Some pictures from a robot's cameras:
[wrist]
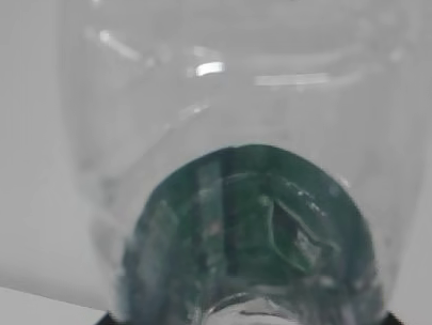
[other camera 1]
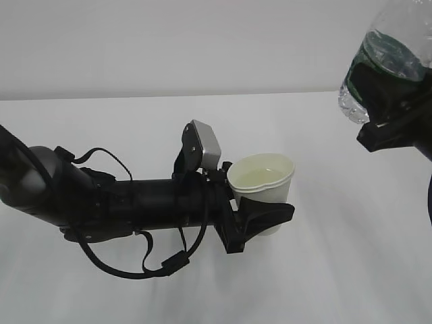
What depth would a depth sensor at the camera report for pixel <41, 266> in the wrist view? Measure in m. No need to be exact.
About 0.67 meters

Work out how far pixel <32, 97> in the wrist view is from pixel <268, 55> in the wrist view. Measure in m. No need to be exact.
About 0.33 meters

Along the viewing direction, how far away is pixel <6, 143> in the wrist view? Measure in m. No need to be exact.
About 0.63 meters

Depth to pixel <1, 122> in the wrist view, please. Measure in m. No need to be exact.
About 0.63 meters

